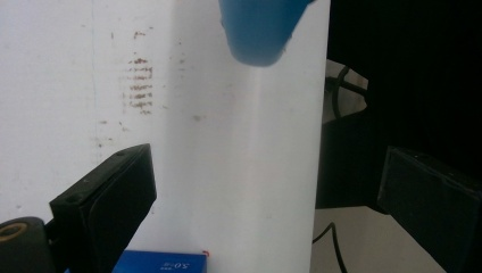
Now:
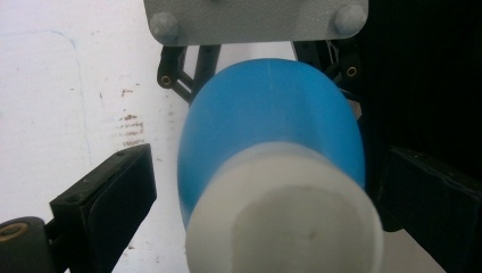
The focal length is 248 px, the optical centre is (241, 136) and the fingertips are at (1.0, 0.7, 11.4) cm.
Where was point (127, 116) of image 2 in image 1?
[137, 60]
